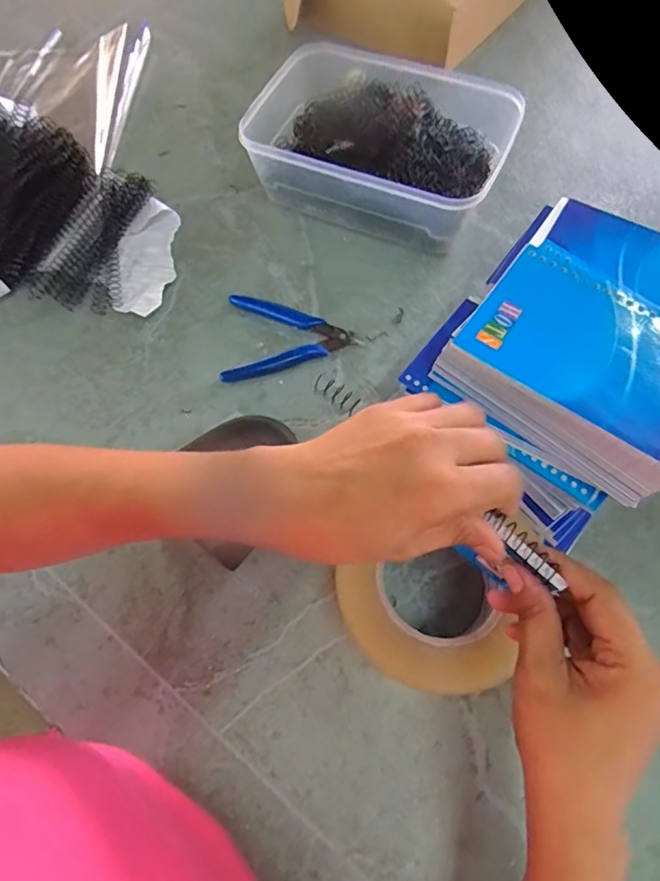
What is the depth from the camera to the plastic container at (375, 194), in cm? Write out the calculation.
Edge pixels: (250, 106), (498, 177)
Actual span parallel to the image plane ≈ 25.0 cm
Span in pixels = √((498 - 250)² + (177 - 106)²) = 258 px
Focal length ≈ 500 px
Depth = focal length × actual span / span in pixels = 500 × 25.0 / 258 = 48.4 cm
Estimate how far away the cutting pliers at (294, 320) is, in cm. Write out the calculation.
Edge pixels: (220, 377), (359, 342)
Actual span parallel to the image plane ≈ 12.8 cm
Span in pixels = √((359 - 220)² + (377 - 342)²) = 143 px
Depth = focal length × actual span / span in pixels = 500 × 12.8 / 143 = 44.8 cm
